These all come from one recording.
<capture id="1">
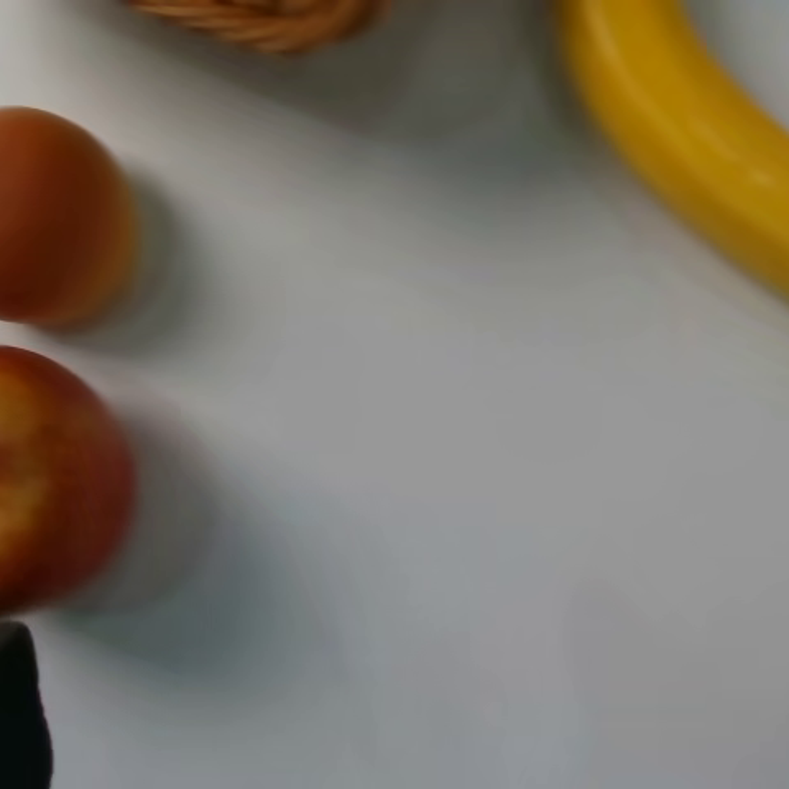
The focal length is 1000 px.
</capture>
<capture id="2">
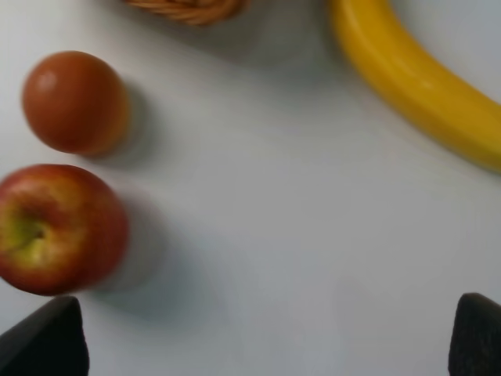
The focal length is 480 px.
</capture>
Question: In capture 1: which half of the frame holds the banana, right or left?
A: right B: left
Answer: A

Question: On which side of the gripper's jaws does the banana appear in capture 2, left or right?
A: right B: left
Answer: A

